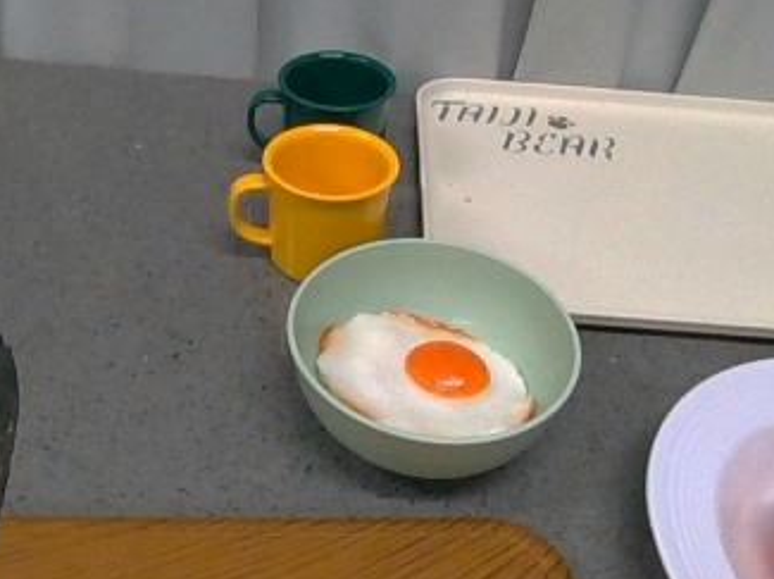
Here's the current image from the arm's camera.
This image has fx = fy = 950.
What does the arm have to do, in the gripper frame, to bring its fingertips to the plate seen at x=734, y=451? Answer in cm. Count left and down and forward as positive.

-17.9, 24.7, 23.4

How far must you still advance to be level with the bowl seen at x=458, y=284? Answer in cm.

32.4

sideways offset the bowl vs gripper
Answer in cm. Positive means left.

-6.3

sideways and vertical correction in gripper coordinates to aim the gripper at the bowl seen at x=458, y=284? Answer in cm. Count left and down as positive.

-6.3, 21.8

